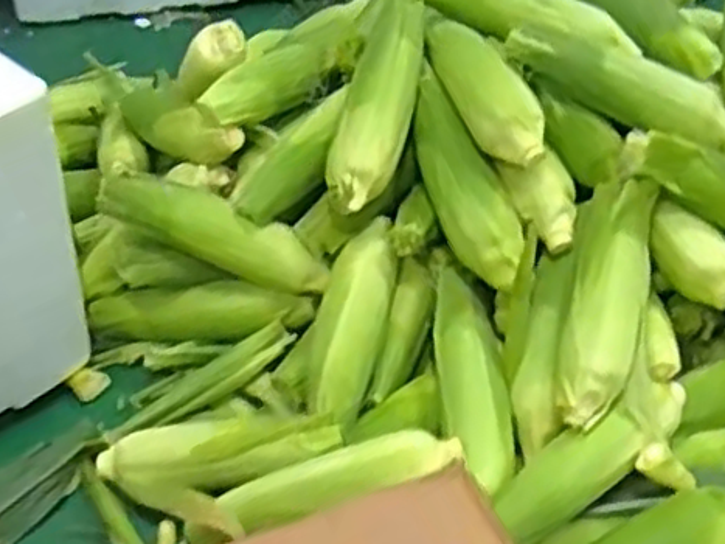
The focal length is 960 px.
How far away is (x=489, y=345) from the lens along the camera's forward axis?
81.4 centimetres

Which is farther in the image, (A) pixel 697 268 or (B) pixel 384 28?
(B) pixel 384 28

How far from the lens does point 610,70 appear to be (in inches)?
33.11

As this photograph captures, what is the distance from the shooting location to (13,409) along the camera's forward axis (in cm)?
82.9

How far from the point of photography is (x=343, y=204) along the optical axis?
82.3cm

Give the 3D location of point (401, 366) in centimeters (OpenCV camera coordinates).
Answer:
(3.5, 8.4, 85.3)

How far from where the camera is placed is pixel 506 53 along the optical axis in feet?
2.862

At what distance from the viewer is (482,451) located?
0.764 meters

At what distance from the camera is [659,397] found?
77.0cm

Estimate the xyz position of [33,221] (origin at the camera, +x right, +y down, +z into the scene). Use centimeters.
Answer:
(-24.5, -3.8, 70.9)

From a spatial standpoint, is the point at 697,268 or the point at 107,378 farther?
the point at 107,378

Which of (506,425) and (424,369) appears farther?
(424,369)

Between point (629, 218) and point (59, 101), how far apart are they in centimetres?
67.4

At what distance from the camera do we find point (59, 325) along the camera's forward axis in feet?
2.631

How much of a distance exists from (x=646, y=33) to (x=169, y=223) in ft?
1.557

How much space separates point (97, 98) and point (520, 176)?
0.550 metres

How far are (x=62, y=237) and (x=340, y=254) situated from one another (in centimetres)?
24.8

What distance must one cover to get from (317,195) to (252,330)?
142 mm

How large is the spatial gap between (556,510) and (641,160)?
29.1cm

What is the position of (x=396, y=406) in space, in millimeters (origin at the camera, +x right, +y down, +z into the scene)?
(30, 117, 832)

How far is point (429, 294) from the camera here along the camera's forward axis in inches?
34.19
